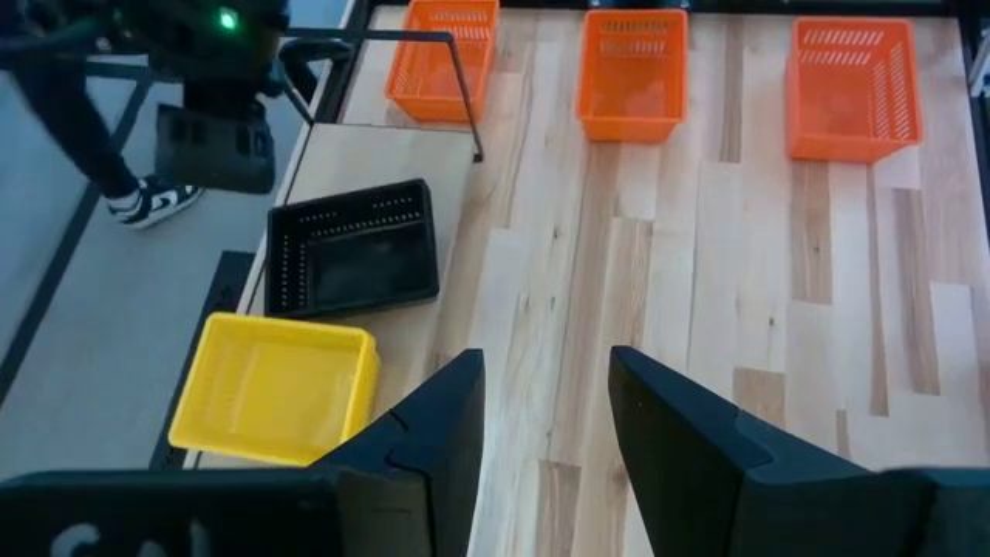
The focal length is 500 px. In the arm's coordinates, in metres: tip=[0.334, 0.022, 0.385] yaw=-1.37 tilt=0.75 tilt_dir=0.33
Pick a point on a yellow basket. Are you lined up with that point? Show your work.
Yellow basket: pixel (283, 373)
Where the gripper would land, going straight down: (561, 462)
Error right in the picture ≈ -0.254 m
Error up in the picture ≈ 0.077 m
Picture right, in the arm's axes = (cos(yaw), sin(yaw)) = (cos(-1.37), sin(-1.37)) = (0.199, -0.980)
Picture up, in the arm's axes = (-sin(yaw), cos(yaw)) = (0.980, 0.199)
Move = error right * picture right + error up * picture up = -0.254 * (0.199, -0.980) + 0.077 * (0.980, 0.199) = (0.025, 0.264) m
New position = tip + move = (0.334, 0.022) + (0.025, 0.264) = (0.359, 0.286) m
Length of the move = sqrt(0.025^2 + 0.264^2) = 0.265 m
Lined up (within 0.02 m)? 0.265 >= 0.02, so no
